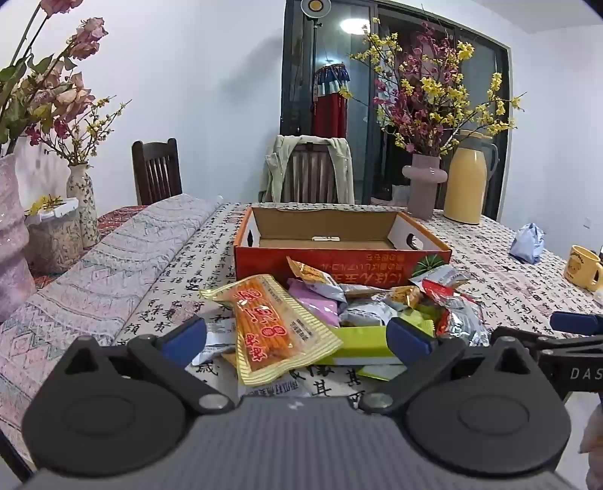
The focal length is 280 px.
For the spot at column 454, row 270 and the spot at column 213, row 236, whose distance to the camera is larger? The spot at column 213, row 236.
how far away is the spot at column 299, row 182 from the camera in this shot Roughly 163cm.
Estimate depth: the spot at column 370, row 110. Roughly 229cm.
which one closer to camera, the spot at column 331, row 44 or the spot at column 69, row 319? The spot at column 69, row 319.
